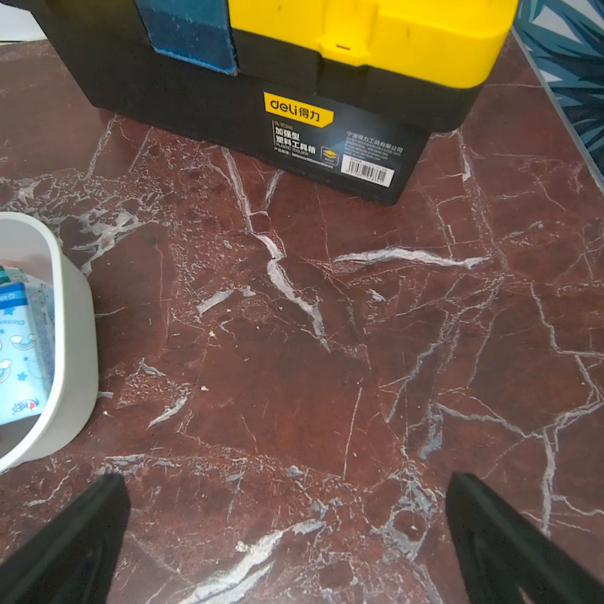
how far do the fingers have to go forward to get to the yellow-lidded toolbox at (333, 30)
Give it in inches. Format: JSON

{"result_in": 6.3}

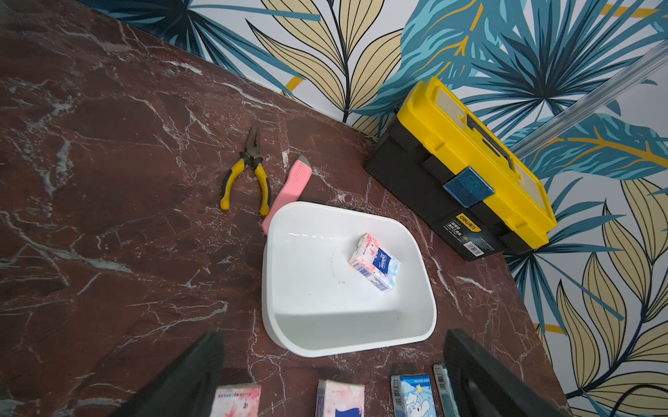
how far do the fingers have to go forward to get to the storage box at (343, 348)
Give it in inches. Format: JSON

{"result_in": 3.6}

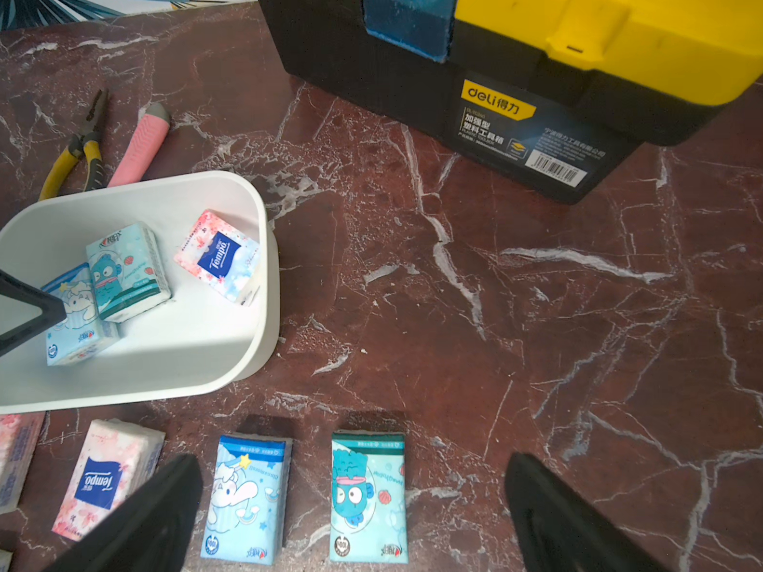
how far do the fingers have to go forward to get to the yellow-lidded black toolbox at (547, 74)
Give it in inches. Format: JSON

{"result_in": 6.3}

